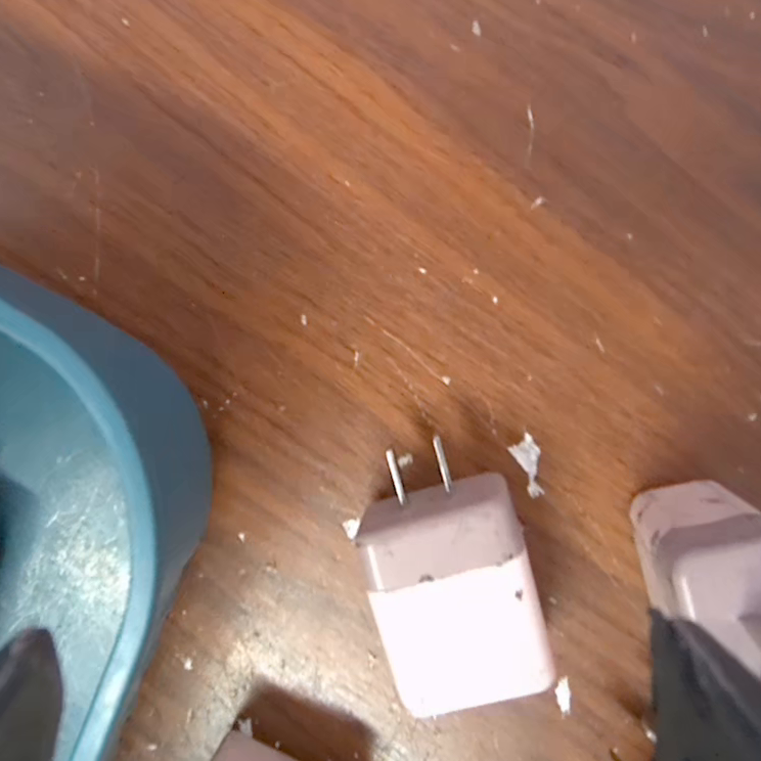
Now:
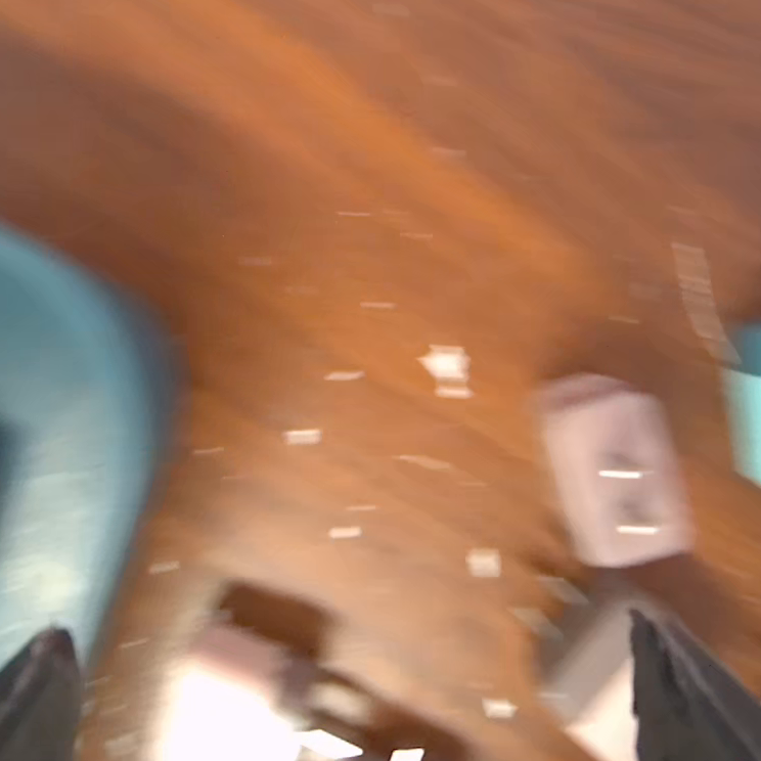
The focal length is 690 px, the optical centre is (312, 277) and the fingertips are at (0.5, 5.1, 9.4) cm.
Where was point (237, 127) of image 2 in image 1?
[288, 161]
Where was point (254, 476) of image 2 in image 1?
[293, 569]
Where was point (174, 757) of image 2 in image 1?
out of view
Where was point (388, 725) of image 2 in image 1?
out of view
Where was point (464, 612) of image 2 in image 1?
[538, 750]
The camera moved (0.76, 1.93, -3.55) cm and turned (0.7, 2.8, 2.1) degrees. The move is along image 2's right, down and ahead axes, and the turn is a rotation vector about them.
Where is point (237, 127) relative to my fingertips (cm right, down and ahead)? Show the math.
Same point in image 1: (288, 161)
Lens distortion: small, but non-square pixels can throw off triangulation
Depth by eye ≈ 23.8 cm
Right of the camera ≈ -2.6 cm
Down from the camera ≈ -4.8 cm
Offset = (right, down, depth) − fingertips = (-2.6, -4.8, 23.8) − (0.5, 5.1, 9.4) = (-3.1, -9.9, 14.4) cm
Between the fingers? no
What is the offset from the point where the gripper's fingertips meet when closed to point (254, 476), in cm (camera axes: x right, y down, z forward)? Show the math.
Same point in image 1: (293, 569)
Lens distortion: small
Without the rotation = (293, 569) rotated by (-0.7, -2.8, -2.1) degrees = (270, 581)
Shift in y = 581 − 476 = 105 px
Pixels from centre = 581 − 277 = 304 px
Depth = (focal length × move down − pixels from centre × move ahead) ÷ shift = (690 × 1.93 − 304 × (-3.55)) ÷ 105 = (1331.7 − (-1079.2)) ÷ 105 = 2410.9 ÷ 105 = 23.0 cm
Right of the camera ≈ -2.0 cm
Down from the camera ≈ 6.2 cm
Offset = (right, down, depth) − fingertips = (-2.0, 6.2, 23.0) − (0.5, 5.1, 9.4) = (-2.5, 1.1, 13.6) cm
Between the fingers? no
